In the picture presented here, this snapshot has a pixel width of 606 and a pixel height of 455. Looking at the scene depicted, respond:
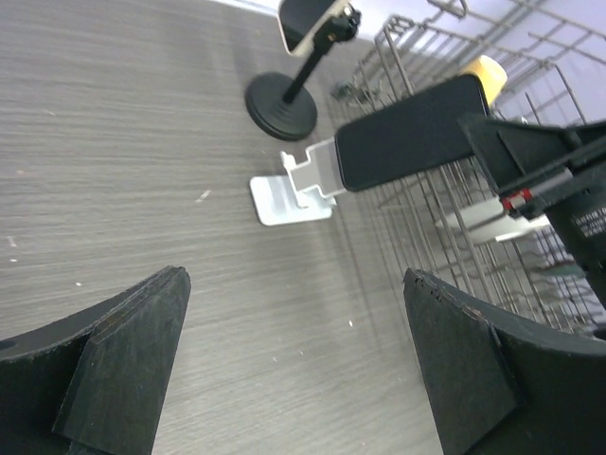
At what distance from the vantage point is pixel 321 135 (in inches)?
22.36

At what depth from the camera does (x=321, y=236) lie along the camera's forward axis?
496mm

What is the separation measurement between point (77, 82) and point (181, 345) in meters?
0.311

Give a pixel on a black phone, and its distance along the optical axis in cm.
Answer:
(407, 133), 35.4 cm

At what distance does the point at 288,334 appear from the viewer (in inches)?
16.66

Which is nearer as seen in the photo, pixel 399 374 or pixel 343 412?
pixel 343 412

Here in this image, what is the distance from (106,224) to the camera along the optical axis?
0.372m

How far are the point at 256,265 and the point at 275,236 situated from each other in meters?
0.048

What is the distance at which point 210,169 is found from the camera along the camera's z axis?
45.3 centimetres

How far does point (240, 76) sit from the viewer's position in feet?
1.744

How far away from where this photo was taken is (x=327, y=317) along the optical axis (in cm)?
45.6

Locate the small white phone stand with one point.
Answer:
[294, 194]

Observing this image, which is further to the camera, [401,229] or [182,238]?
[401,229]

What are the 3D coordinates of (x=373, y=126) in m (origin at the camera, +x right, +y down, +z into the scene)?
(0.071, -0.104, 0.376)

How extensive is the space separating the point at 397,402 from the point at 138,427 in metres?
0.423

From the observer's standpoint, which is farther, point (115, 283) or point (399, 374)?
point (399, 374)

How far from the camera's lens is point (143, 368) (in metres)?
0.106

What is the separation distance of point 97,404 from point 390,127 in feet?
1.120

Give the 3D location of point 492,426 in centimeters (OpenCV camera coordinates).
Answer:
(4.3, 4.4, 8.3)
